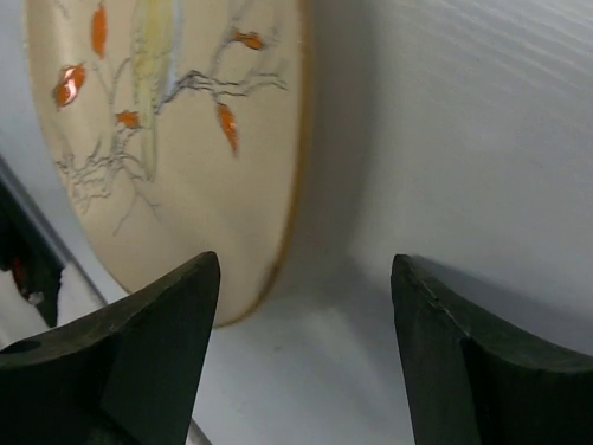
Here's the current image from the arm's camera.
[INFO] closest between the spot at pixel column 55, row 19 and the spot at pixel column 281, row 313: The spot at pixel column 281, row 313.
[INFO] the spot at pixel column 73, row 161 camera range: 268 mm.
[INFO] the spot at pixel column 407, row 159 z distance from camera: 136 mm.
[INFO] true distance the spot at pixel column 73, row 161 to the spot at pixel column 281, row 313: 156 mm.
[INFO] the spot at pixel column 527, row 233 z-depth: 117 mm.
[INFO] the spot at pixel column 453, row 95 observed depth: 121 mm.
